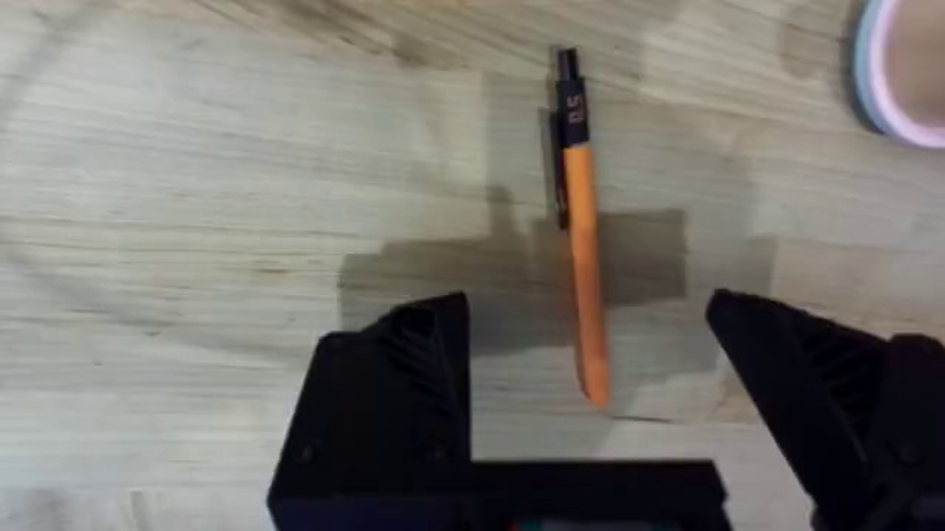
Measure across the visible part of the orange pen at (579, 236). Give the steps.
True size ≈ 14.3 cm
Endpoints: (564, 51), (594, 403)
Apparent size = √((594 - 564)² + (403 - 51)²) = 353 px
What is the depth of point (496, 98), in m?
0.193
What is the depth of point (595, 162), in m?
0.206
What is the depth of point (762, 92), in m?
0.208
